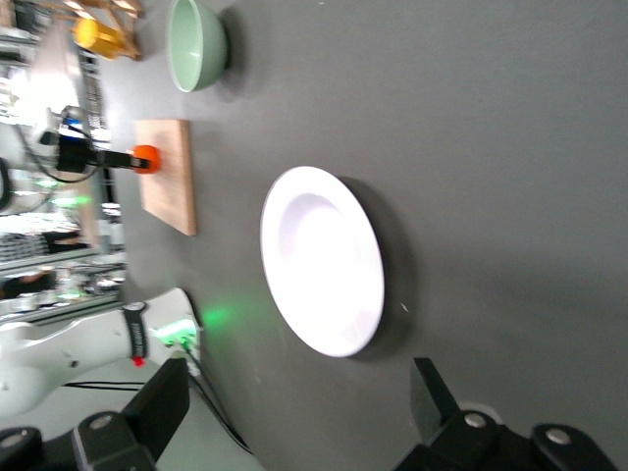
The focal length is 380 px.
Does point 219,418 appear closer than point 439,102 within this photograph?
No

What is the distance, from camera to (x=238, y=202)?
62.5 cm

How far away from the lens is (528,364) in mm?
292

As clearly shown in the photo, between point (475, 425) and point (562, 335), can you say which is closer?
point (475, 425)

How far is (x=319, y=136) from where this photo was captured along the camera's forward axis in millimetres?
440

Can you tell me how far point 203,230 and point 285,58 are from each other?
40.7cm

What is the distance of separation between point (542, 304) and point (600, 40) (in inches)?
6.90

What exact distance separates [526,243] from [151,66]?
2.856 feet

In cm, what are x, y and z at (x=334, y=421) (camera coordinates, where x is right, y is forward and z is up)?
(2.4, 51.4, -25.1)

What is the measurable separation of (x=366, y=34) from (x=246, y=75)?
0.236 m

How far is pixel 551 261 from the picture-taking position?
0.875 ft

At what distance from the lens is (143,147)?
2.838ft

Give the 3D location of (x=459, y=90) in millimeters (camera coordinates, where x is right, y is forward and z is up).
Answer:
(113, 298, 116)

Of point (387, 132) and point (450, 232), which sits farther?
point (387, 132)

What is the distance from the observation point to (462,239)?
1.046 feet

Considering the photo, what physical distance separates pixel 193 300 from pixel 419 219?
676 millimetres

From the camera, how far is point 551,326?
0.899 ft

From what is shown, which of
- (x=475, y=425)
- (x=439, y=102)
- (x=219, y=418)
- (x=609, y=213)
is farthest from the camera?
(x=219, y=418)

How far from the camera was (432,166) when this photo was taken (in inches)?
12.99

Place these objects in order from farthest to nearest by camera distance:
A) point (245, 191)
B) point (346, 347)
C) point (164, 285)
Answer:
point (164, 285) → point (245, 191) → point (346, 347)

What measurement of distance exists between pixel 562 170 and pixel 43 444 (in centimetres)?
30.0

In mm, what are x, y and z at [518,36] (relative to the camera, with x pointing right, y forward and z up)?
(139, 260, 138)

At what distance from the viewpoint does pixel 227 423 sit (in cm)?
83.8
